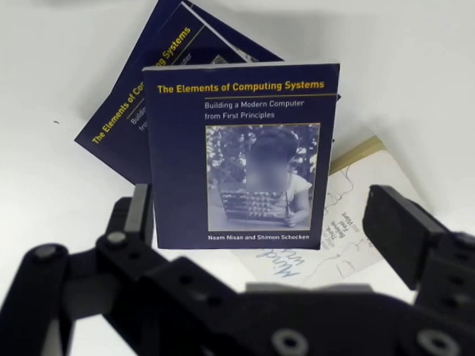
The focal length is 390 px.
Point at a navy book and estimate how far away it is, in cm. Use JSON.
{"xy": [243, 115], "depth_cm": 41.7}
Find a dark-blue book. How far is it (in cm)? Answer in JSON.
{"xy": [187, 37], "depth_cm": 40.8}
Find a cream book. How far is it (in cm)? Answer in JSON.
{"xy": [306, 268], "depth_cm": 53.0}
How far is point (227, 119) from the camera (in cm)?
42.0
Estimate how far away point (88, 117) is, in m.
0.49
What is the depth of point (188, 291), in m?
0.09
